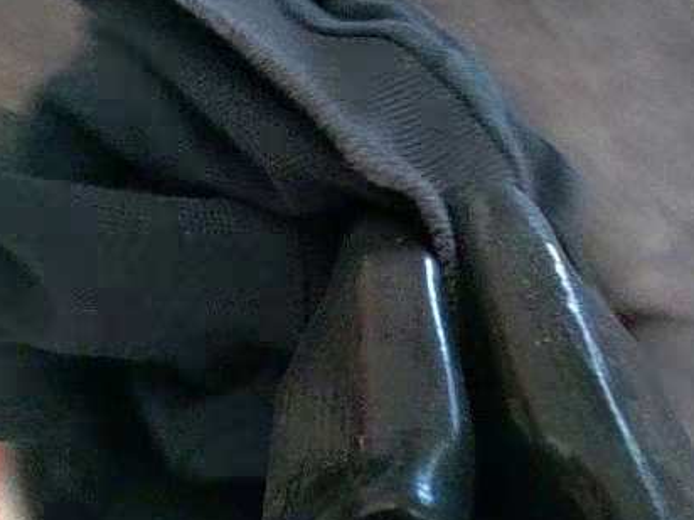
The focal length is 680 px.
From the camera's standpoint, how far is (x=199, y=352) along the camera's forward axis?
9.4 cm

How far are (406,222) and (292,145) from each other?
1.8cm

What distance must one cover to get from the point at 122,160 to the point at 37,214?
15 millimetres

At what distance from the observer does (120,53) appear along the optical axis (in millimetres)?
97

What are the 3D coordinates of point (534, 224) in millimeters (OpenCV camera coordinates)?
(20, -4, 73)

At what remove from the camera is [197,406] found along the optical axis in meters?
0.100

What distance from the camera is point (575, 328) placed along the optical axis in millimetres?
61

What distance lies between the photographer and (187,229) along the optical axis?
91 mm

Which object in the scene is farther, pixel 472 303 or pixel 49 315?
pixel 49 315

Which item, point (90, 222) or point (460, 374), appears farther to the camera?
point (90, 222)

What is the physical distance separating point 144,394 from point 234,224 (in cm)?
2.9

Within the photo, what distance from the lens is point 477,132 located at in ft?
0.320

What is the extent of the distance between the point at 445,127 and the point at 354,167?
0.063 feet

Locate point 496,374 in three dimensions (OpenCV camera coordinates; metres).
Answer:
(0.013, 0.010, 0.061)

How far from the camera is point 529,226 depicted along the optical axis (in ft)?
0.238

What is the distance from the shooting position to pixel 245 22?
0.088 metres

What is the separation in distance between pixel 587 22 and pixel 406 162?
0.873 m

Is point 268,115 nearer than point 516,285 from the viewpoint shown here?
No

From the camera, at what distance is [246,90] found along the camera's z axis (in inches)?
3.44

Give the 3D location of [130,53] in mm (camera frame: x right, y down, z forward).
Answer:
(-32, -30, 96)
